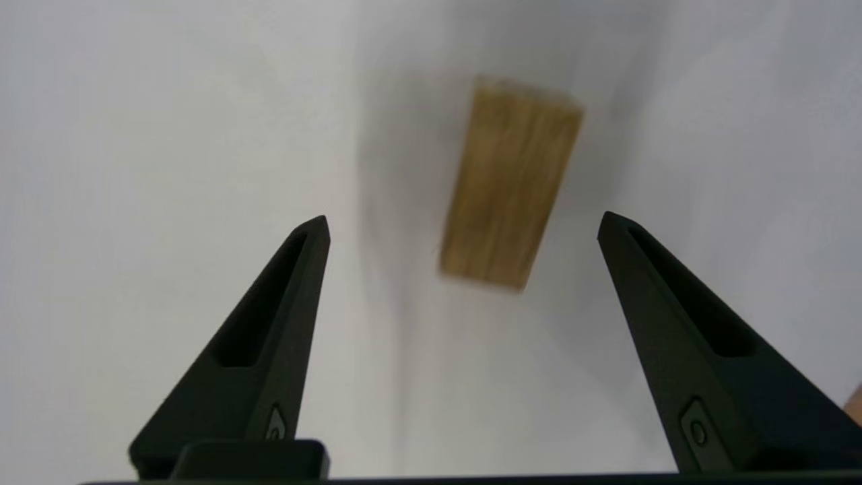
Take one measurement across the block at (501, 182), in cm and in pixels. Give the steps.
Physical span ≈ 2.8 cm
Opposite edges: (458, 172), (556, 196)
Span in pixels = √((556 − 458)² + (196 − 172)²) = 101 px
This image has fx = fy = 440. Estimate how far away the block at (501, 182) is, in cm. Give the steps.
Depth = focal length × physical span ÷ span in pixels = 440 × 2.8 ÷ 101 = 12.2 cm
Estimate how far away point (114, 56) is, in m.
0.138
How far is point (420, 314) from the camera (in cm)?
18.1
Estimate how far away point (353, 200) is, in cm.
15.8
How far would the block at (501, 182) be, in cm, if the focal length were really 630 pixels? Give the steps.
Depth = focal length × physical span ÷ span in pixels = 630 × 2.8 ÷ 101 = 17.5 cm
